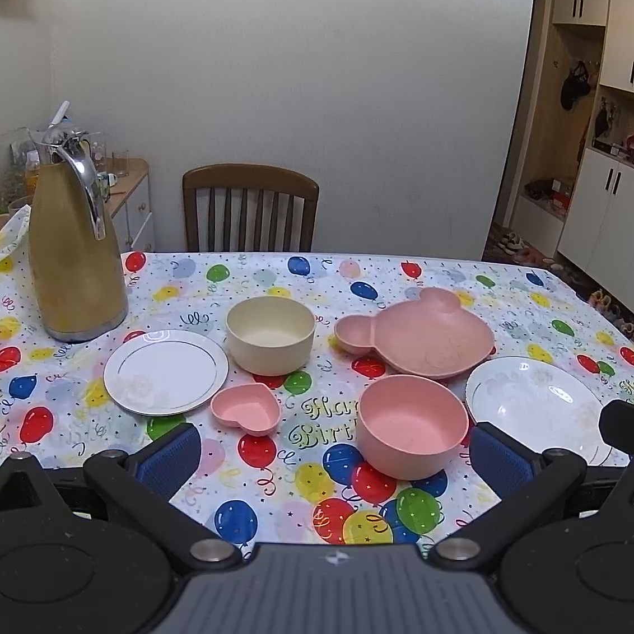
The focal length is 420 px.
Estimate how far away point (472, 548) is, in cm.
6.0
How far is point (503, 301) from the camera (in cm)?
74.4
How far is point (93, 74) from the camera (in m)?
0.990
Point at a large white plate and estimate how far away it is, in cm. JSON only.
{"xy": [528, 399], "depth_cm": 52.0}
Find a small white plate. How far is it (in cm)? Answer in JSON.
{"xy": [171, 371], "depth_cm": 49.3}
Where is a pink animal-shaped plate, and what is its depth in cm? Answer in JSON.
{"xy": [429, 335], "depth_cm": 61.9}
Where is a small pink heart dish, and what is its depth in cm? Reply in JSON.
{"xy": [248, 406], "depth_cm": 46.3}
